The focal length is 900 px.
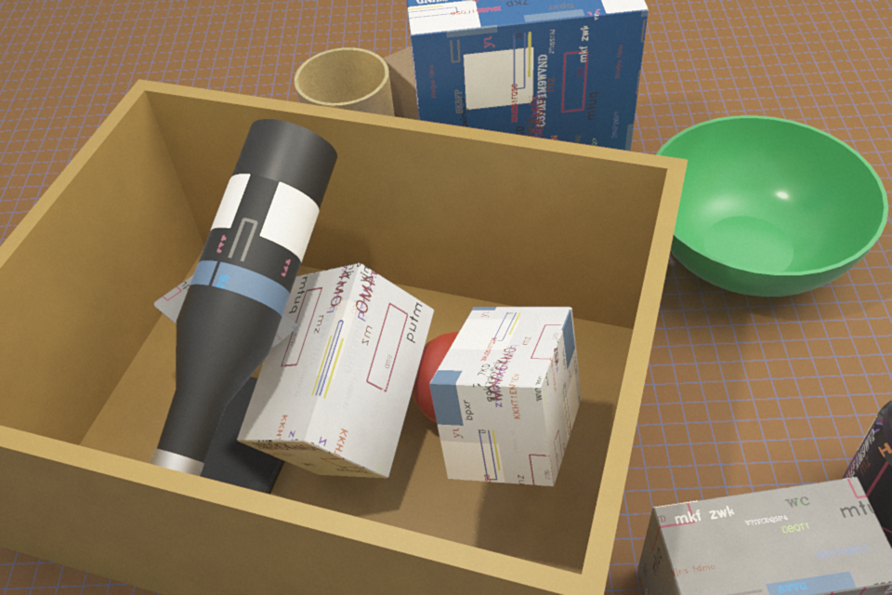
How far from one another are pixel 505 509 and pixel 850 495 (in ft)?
0.71

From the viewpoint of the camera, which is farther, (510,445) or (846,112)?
(846,112)

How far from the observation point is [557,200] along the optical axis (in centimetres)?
62.1

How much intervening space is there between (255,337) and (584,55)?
0.949 feet

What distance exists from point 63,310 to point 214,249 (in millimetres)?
143

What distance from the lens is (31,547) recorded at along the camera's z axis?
0.59 metres

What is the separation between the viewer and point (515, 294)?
0.71 meters

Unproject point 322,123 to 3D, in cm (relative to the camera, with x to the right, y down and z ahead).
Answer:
(-8.6, -12.2, 63.1)

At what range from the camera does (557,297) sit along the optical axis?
0.70 metres

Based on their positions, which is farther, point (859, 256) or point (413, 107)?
point (413, 107)

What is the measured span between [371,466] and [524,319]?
13.6cm

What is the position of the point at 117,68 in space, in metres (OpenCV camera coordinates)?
(-0.355, -0.247, 0.973)

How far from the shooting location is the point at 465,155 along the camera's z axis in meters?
0.61

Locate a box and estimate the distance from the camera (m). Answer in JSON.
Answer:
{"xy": [508, 395], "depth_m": 0.492}

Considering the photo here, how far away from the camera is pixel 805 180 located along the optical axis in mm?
759

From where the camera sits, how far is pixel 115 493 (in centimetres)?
47.0

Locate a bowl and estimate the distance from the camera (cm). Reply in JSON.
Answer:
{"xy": [772, 204], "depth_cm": 77.1}

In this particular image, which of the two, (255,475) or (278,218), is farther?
(255,475)

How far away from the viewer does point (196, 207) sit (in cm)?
74.7
